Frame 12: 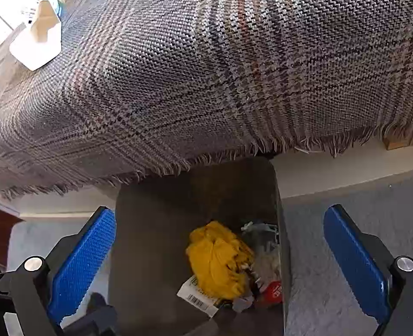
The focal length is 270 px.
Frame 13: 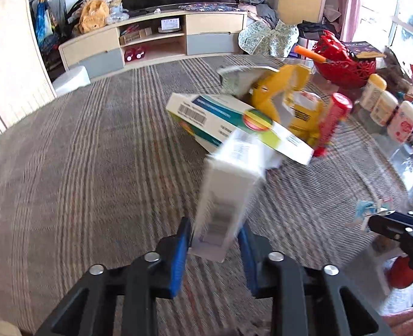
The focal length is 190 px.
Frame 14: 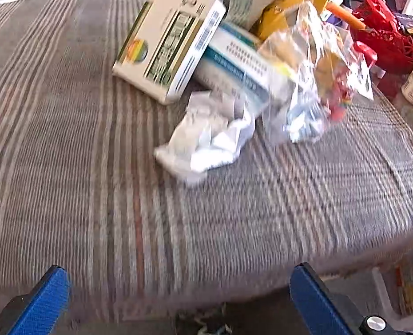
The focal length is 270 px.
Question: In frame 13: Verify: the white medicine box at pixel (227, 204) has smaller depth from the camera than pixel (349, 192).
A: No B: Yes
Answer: B

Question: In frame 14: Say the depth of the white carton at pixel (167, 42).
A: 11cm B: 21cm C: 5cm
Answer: B

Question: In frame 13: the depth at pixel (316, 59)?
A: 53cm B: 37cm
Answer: B

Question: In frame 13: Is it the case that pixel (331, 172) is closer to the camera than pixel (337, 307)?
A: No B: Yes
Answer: A

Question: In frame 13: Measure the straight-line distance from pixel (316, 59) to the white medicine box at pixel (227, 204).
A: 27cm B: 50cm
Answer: B

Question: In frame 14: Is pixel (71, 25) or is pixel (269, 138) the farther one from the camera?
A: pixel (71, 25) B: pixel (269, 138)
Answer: A

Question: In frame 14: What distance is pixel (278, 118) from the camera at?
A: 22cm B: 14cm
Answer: A

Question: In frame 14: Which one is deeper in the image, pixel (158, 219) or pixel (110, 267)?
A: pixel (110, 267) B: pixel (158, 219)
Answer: B

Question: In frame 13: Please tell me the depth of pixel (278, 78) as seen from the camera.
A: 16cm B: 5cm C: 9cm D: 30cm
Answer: A

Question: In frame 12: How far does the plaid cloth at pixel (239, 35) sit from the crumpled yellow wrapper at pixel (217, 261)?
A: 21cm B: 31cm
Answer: B

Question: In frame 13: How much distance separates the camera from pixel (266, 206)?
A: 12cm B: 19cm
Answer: B

